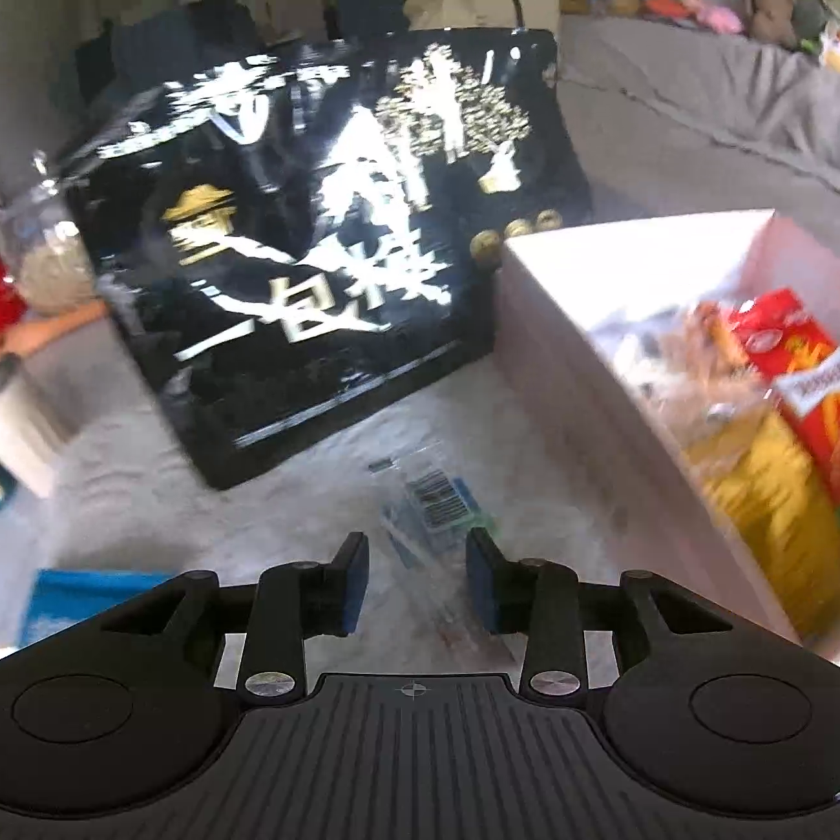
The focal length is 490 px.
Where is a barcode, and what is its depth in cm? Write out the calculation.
Position in the image: (444, 508)
Endpoints: (420, 508), (457, 491)
Size in pixels = √((457 - 420)² + (508 - 491)²) = 41 px
Real size ≈ 1.6 cm
Distance from the camera = focal length · real size / size in pixels = 490 · 1.6 / 41 = 19.1 cm
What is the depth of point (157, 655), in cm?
6.1
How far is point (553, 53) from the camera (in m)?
0.19
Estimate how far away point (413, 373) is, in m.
0.22
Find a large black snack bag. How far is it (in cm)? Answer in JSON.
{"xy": [293, 223], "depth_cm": 16.9}
